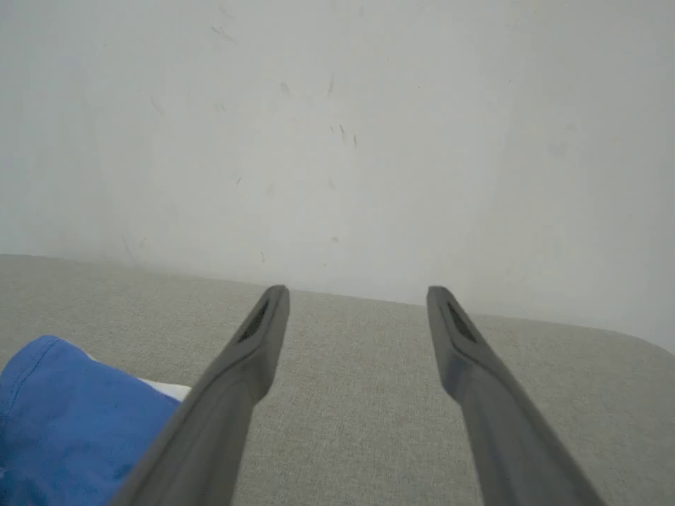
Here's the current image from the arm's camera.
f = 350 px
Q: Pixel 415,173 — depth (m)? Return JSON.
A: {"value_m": 0.487}
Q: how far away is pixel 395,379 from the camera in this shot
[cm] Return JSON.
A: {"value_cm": 32.2}
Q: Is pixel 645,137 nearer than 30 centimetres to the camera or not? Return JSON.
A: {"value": false}
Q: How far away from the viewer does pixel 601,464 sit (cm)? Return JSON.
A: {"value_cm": 24.6}
